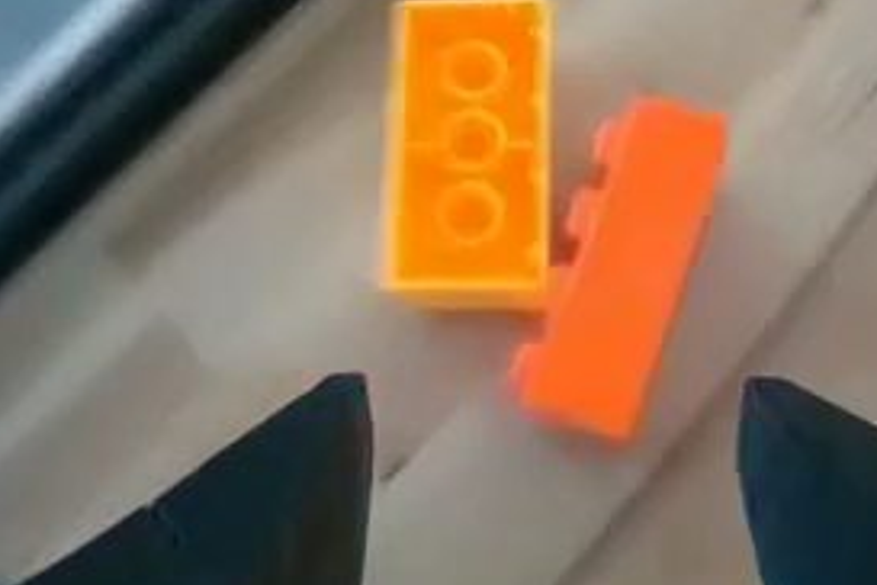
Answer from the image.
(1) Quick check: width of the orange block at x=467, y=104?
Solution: 33 millimeters
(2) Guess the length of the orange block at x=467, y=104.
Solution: 66 millimeters
